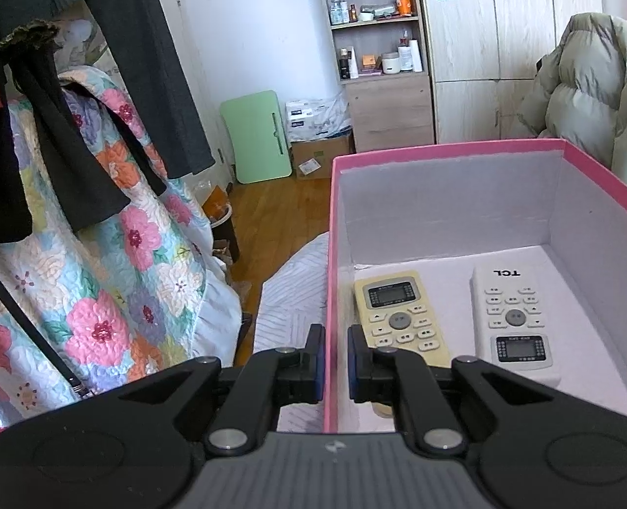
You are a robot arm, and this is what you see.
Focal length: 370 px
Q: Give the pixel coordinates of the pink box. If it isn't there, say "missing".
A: (446, 148)
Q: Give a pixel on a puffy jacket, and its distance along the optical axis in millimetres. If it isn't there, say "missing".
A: (623, 107), 606 mm
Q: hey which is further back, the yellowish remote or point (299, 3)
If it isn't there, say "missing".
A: point (299, 3)
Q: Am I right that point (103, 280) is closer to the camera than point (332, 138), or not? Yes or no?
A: yes
